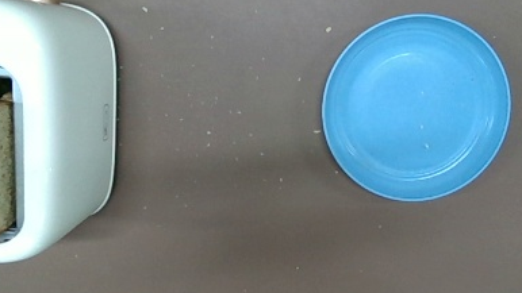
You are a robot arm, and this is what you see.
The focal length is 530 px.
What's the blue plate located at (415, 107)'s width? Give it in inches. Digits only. 7.8
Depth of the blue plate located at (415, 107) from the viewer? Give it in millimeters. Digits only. 567
